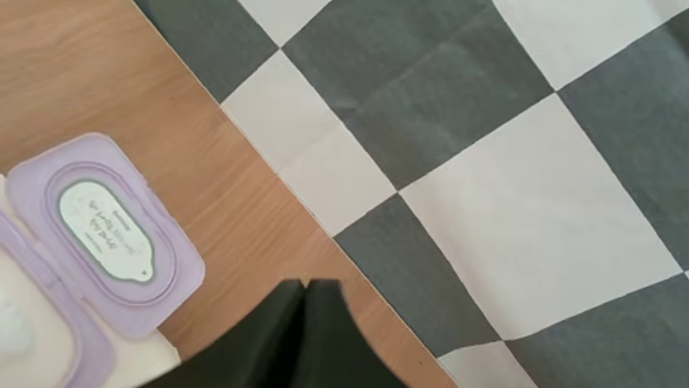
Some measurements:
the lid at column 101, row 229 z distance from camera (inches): 11.3
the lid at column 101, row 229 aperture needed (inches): 2.6
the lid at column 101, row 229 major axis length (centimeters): 10.9
